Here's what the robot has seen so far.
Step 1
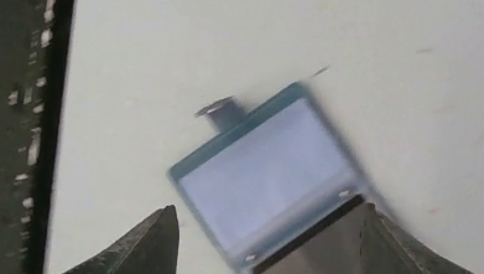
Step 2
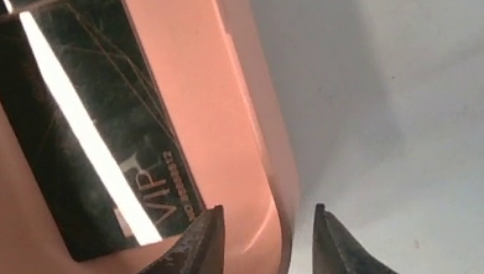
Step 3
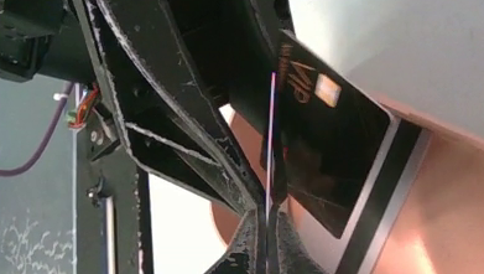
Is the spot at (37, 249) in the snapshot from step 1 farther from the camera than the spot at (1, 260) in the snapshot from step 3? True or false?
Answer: false
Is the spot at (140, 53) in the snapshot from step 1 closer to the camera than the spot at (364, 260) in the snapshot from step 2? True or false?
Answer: false
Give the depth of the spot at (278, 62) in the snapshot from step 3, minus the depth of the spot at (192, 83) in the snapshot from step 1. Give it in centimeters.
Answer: -15.8 cm
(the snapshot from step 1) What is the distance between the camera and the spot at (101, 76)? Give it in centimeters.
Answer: about 36.5 cm
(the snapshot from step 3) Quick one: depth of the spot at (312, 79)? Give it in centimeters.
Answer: about 18.6 cm
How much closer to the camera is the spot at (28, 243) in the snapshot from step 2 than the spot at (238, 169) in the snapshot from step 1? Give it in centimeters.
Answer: 15.4 cm
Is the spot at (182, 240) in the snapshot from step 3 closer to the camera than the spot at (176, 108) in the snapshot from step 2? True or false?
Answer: false
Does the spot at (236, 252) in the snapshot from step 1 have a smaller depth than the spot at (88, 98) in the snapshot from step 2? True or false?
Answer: false
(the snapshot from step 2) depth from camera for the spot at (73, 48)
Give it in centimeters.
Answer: about 17.3 cm
